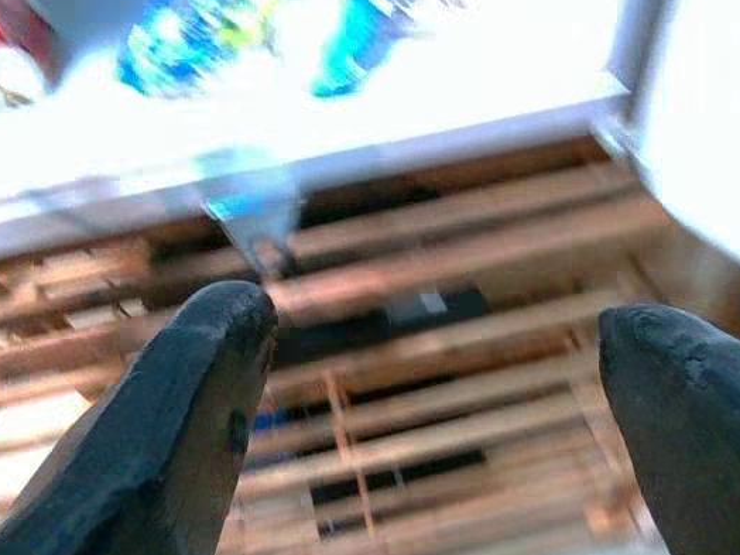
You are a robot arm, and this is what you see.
range to point (x=490, y=161) (centimeters) = 29.1
point (x=31, y=9) or point (x=661, y=317) farther away = point (x=31, y=9)
closer: point (x=437, y=256) or point (x=225, y=493) = point (x=225, y=493)
point (x=228, y=263) depth from viewpoint (centimeters) = 26.8
